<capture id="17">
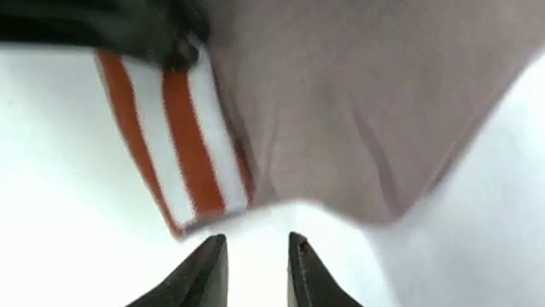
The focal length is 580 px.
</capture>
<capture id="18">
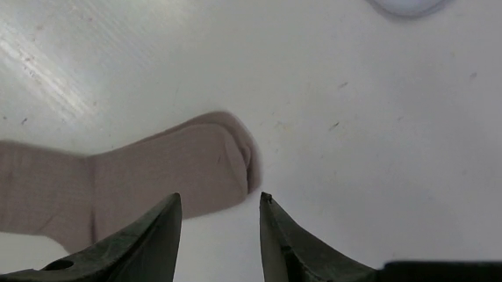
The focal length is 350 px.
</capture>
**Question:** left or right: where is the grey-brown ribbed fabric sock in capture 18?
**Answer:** left

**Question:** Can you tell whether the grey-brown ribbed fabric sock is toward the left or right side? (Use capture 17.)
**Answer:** right

